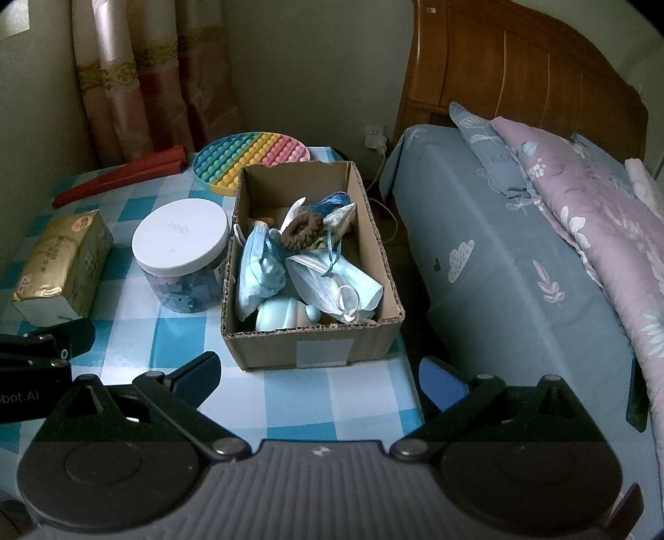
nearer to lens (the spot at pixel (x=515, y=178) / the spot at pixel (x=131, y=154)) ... spot at pixel (x=131, y=154)
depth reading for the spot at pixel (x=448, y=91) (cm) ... 84
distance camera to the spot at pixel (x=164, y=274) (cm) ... 24
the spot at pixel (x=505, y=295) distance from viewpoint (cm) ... 53
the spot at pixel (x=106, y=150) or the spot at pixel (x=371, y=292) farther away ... spot at pixel (x=106, y=150)
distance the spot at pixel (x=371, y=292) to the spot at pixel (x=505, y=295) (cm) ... 42
